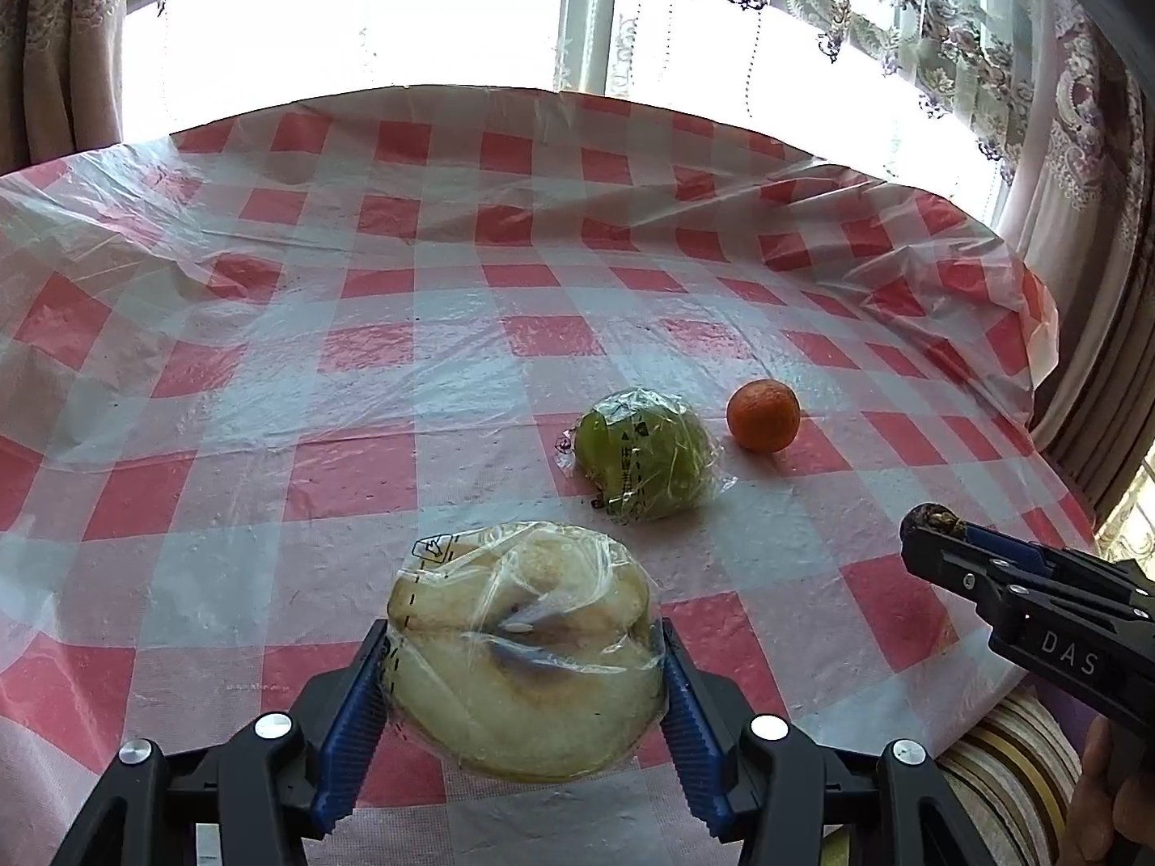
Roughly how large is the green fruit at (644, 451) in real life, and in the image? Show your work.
Real size ≈ 5.3 cm
Edge pixels: (611, 395), (679, 509)
Apparent size = √((679 - 611)² + (509 - 395)²) = 133 px
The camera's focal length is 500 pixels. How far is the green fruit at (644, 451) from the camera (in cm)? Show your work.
Depth = focal length · real size / apparent size = 500 · 5.3 / 133 = 19.9 cm
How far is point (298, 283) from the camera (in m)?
0.341
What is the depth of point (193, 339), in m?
0.273
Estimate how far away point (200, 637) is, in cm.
14.5
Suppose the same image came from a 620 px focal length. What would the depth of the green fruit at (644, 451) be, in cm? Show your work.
Depth = focal length · real size / apparent size = 620 · 5.3 / 133 = 24.7 cm
